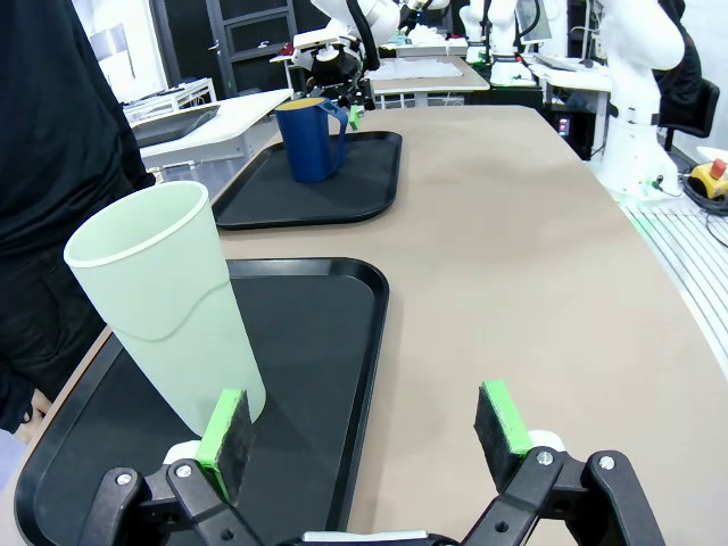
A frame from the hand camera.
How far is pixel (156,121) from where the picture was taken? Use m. ~1.24 metres
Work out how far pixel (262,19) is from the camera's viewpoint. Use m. ~4.03 metres
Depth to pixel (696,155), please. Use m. ~2.71 metres
